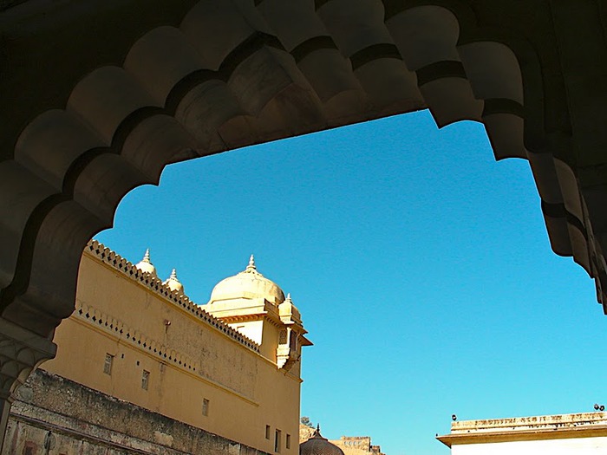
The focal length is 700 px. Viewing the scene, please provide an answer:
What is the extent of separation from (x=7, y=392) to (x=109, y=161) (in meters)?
1.30

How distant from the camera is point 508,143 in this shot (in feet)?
10.1

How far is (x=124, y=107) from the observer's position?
11.9 ft

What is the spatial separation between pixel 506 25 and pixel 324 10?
799mm

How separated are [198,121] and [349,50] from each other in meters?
1.01

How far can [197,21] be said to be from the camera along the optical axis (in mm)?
3322

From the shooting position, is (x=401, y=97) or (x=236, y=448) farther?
(x=236, y=448)

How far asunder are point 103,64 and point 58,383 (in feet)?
31.6

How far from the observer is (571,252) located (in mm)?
2973

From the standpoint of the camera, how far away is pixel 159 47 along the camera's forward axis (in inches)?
134

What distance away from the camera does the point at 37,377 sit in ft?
37.6

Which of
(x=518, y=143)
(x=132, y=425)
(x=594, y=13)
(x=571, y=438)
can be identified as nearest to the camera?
(x=594, y=13)

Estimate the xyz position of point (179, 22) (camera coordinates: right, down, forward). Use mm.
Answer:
(-580, -953, 3279)

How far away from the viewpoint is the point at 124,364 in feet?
55.2

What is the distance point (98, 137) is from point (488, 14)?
203 cm

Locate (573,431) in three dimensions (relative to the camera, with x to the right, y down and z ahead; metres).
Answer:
(7.65, 5.77, 19.94)

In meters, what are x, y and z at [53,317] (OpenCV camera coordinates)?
(-1.34, 0.48, 3.76)

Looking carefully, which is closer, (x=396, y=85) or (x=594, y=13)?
(x=594, y=13)

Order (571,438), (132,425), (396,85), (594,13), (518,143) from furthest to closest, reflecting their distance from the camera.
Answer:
(571,438) > (132,425) > (396,85) > (518,143) > (594,13)

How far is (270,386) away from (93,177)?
22450 mm

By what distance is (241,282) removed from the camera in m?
27.8

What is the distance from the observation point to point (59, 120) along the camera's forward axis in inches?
137

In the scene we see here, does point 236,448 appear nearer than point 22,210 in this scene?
No
